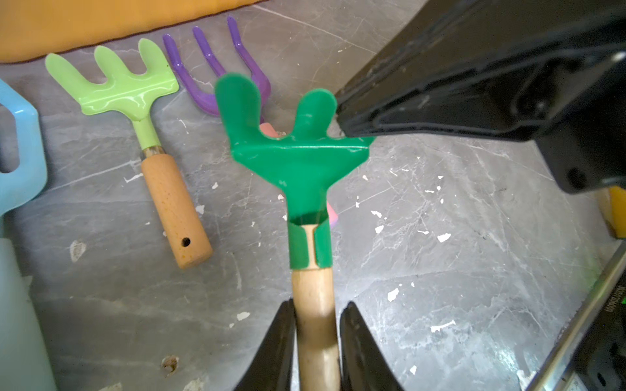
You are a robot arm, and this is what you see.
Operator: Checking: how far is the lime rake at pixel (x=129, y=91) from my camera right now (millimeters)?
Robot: 180 millimeters
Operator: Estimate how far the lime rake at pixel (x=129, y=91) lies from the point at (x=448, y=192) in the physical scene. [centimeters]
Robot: 31.3 centimeters
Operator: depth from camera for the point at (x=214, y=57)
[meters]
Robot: 0.214 meters
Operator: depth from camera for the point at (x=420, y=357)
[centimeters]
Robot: 18.2 centimeters
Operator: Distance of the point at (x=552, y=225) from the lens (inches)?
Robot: 10.2 inches
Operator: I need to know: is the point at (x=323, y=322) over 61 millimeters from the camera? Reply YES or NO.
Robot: YES
